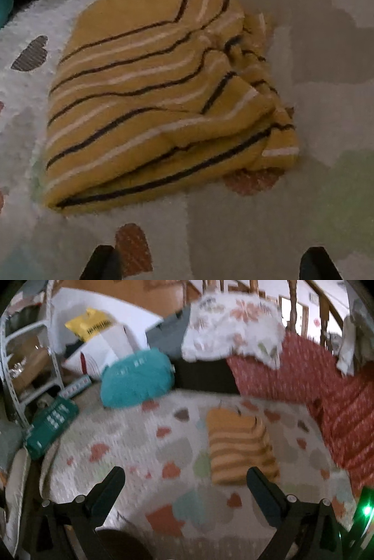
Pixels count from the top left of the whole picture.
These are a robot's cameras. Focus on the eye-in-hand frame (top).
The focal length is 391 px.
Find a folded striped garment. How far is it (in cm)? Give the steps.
Location: (166, 89)
Edge pixels: (47, 111), (267, 64)
Apparent size = √((267 - 47)² + (111 - 64)²) = 225 px
Physical size ≈ 20.7 cm
Distance from the camera = focal length × physical size / apparent size = 391 × 20.7 / 225 = 36.0 cm
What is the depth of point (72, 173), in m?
0.30
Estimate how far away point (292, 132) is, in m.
0.30
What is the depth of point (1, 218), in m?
0.36
